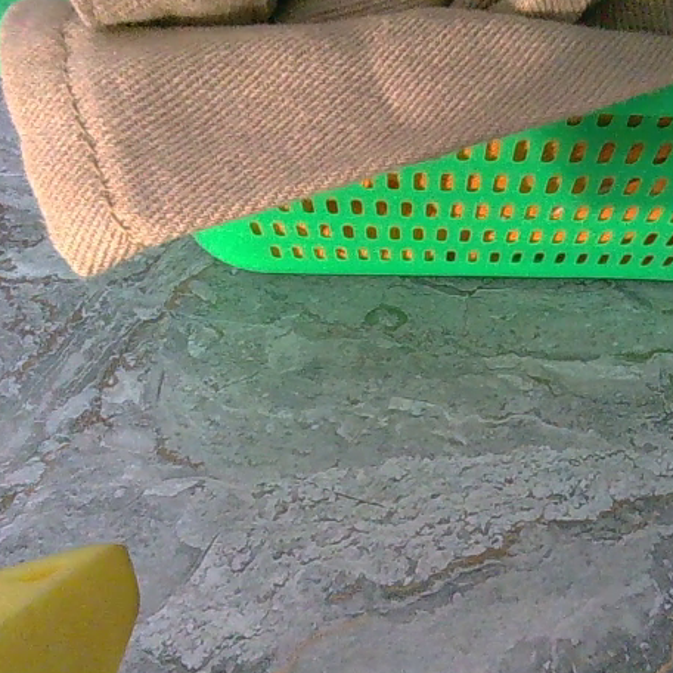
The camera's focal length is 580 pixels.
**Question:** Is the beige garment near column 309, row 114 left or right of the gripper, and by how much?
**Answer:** 1.9 centimetres left.

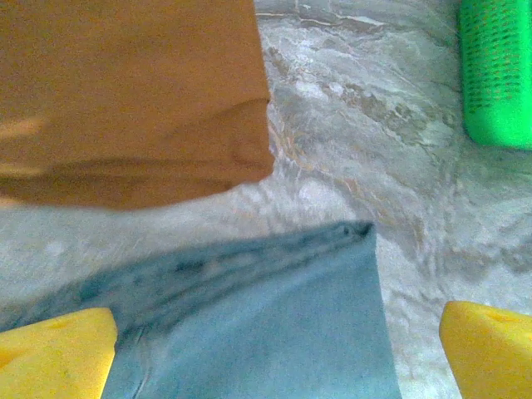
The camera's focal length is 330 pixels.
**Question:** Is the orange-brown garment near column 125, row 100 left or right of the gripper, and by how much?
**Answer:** 10.7 centimetres left.

